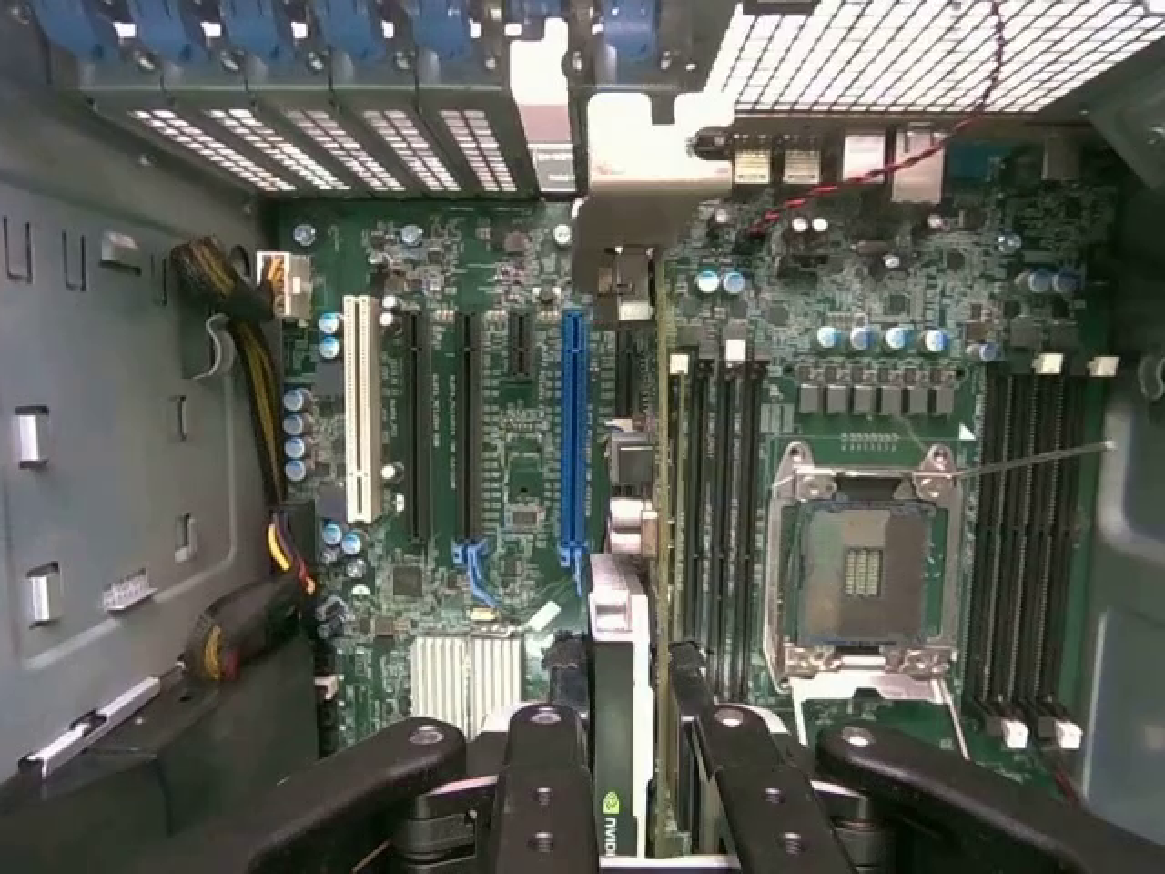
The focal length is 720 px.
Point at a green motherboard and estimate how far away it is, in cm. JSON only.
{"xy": [874, 275], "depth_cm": 27.4}
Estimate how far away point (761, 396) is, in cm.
27.5
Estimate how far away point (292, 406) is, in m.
0.275
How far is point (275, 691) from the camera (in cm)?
24.5
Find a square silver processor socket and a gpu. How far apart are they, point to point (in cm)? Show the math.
Square silver processor socket: pixel (860, 576), depth ~ 28.5 cm
Gpu: pixel (621, 629), depth ~ 13.6 cm
Gap in the image plane ~ 10.5 cm
Depth gap = 28.5 - 13.6 = 14.9 cm
Distance = sqrt(gap in the image plane**2 + depth gap**2) = sqrt(10.5**2 + 14.9**2) = 18.2 cm
